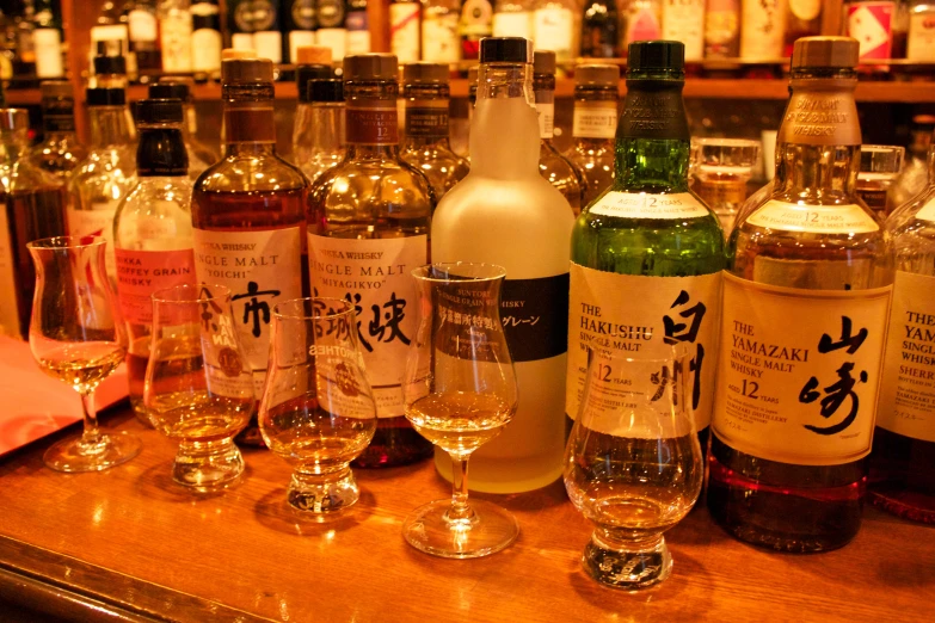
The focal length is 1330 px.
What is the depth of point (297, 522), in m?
0.728
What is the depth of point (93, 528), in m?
0.724
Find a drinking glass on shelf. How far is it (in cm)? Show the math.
Location: (460, 401)
Edge pixels: (457, 263), (460, 556)
Apparent size = sqrt((460 - 457)^2 + (556 - 263)^2) = 293 px
Physical size ≈ 15.4 cm
Distance from the camera = focal length * physical size / apparent size = 1330 * 15.4 / 293 = 69.9 cm
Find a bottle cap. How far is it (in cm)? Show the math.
Location: (825, 53)
Edge pixels: (792, 53), (859, 51)
Apparent size = sqrt((859 - 792)^2 + (53 - 51)^2) = 67 px
Physical size ≈ 3.3 cm
Distance from the camera = focal length * physical size / apparent size = 1330 * 3.3 / 67 = 65.5 cm
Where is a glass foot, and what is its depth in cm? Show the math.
Location: (460, 531)
Edge pixels: (403, 530), (518, 530)
Apparent size = 518 - 403 = 115 px
Physical size ≈ 6.2 cm
Distance from the camera = focal length * physical size / apparent size = 1330 * 6.2 / 115 = 71.7 cm
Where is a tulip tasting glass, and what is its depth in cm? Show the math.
Location: (632, 466)
Edge pixels: (625, 587), (639, 361)
Apparent size = sqrt((639 - 625)^2 + (587 - 361)^2) = 226 px
Physical size ≈ 11.3 cm
Distance from the camera = focal length * physical size / apparent size = 1330 * 11.3 / 226 = 66.5 cm
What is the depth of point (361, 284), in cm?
77.2
